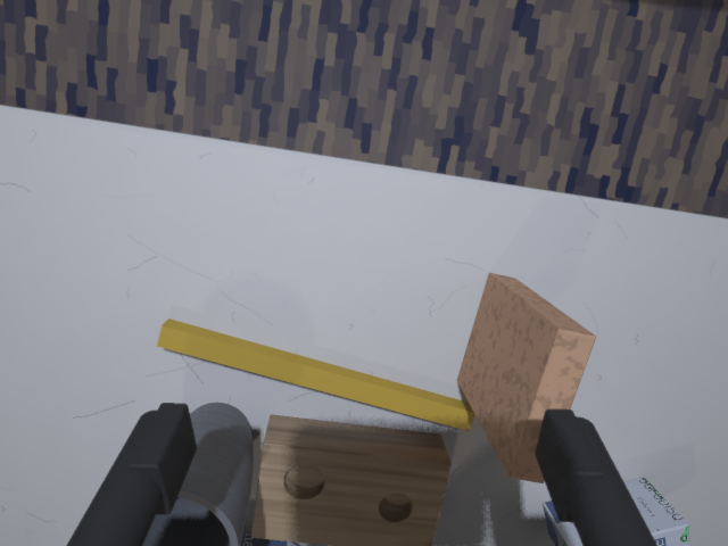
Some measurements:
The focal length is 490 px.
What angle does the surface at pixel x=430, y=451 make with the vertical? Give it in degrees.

about 0 deg

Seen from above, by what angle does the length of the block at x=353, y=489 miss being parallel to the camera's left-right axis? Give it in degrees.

about 9 deg

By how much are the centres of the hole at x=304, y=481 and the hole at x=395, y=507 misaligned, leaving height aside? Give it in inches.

about 2 in

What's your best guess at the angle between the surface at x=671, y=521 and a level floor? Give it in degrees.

about 89 deg

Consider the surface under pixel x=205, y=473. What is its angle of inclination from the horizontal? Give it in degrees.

about 89 deg

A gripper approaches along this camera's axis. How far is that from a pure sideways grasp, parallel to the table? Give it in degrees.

about 76 deg

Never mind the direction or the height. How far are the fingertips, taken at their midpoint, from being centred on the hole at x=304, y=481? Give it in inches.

about 3 in

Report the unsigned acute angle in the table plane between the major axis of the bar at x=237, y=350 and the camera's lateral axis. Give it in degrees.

about 18 deg

